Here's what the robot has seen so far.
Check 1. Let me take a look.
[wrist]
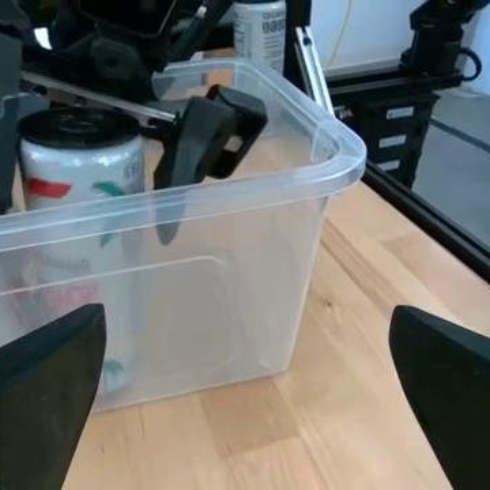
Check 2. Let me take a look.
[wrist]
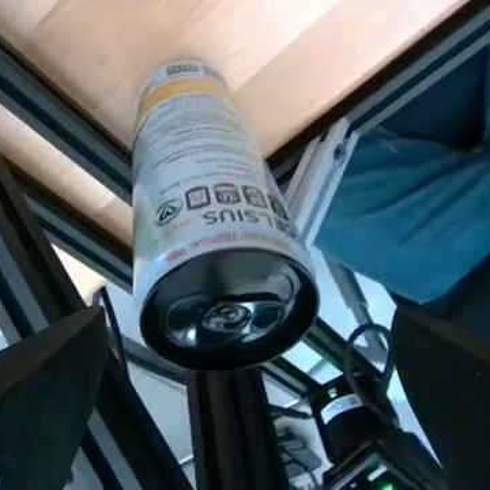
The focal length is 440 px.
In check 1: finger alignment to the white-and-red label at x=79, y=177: 0.06 m left; 0.02 m up.
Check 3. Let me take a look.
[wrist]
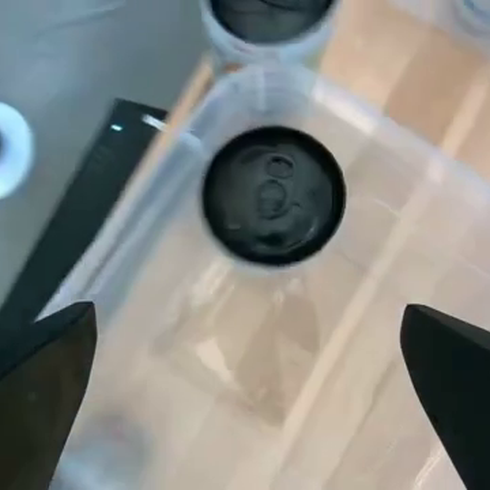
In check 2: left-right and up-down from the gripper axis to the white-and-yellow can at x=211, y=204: 0.01 m left; 0.02 m up.
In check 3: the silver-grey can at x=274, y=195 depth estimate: 0.18 m.
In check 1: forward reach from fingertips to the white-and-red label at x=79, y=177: 0.08 m.
